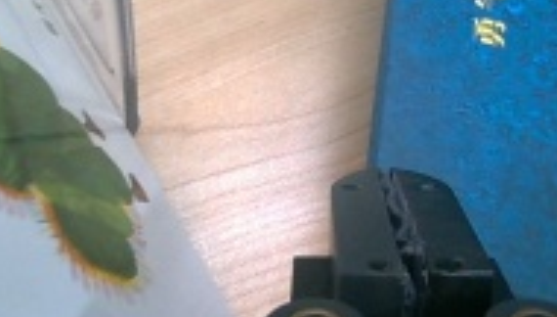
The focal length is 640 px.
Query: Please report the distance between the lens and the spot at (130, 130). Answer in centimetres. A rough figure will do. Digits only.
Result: 14
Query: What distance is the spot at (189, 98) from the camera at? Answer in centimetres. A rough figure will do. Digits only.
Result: 16
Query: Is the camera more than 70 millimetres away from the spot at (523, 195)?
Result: Yes
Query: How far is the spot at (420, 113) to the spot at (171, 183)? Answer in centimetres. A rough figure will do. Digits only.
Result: 6
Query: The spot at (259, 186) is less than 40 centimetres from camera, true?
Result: Yes
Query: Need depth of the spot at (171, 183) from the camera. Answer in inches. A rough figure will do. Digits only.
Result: 6
